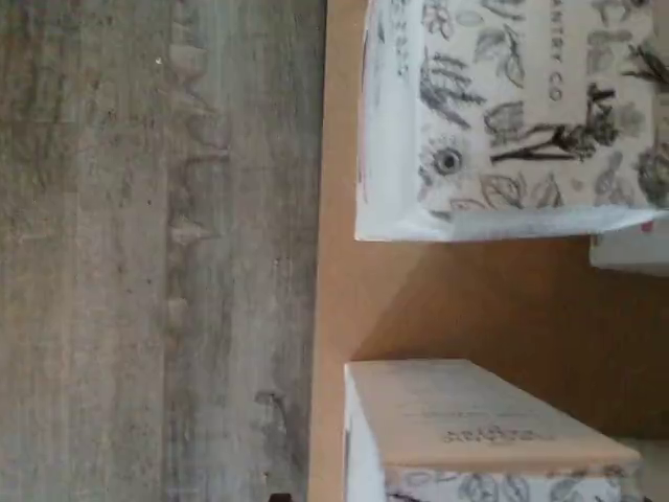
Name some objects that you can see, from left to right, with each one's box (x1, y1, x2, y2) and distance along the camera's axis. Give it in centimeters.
white floral box: [344, 360, 644, 502]; 18.0 cm
white floral box: [356, 0, 669, 241]; 15.0 cm
white floral box: [591, 216, 669, 276]; 28.1 cm

